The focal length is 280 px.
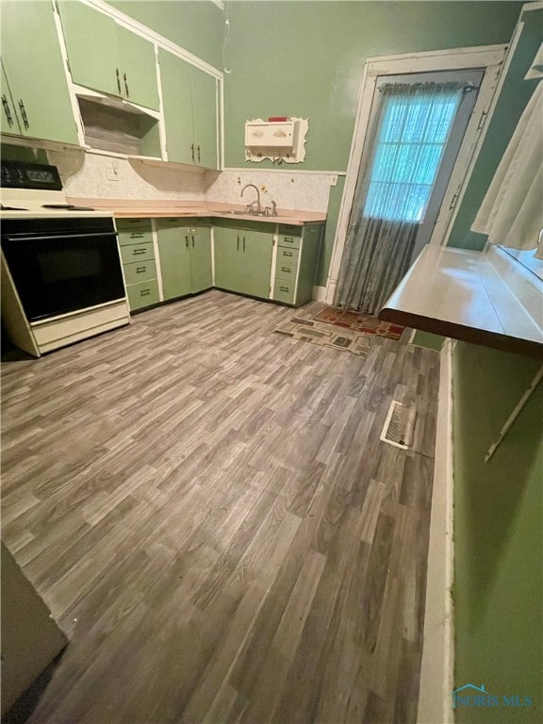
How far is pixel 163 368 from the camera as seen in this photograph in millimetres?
2002

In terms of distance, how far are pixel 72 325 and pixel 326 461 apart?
6.75 ft

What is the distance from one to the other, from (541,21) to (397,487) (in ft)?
9.35

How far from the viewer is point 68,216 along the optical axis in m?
1.90

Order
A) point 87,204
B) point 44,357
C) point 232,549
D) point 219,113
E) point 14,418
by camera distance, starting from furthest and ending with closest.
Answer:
1. point 219,113
2. point 87,204
3. point 44,357
4. point 14,418
5. point 232,549

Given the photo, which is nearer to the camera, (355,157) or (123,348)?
(123,348)

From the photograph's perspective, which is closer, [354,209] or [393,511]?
[393,511]

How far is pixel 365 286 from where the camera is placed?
124 inches

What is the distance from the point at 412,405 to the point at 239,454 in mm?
1142

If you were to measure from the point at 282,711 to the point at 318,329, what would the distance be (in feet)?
7.94

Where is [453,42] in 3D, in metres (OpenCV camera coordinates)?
(1.46, -2.55, 2.26)

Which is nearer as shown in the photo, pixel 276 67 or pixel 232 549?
pixel 232 549

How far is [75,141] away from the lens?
2.16m

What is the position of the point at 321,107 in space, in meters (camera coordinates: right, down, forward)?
(0.51, -2.55, 2.84)

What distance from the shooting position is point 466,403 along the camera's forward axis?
4.61 feet

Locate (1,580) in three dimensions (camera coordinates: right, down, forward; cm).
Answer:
(-56, 45, 59)

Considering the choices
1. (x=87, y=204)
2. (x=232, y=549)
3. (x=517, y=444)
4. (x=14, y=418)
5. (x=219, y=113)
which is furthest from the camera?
(x=219, y=113)

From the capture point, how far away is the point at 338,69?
8.75ft

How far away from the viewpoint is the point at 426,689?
2.37ft

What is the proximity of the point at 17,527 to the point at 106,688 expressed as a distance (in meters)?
0.64

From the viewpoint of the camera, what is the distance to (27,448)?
134 cm

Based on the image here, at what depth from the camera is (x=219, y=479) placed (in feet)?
4.15

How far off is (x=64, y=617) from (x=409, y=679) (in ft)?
3.25
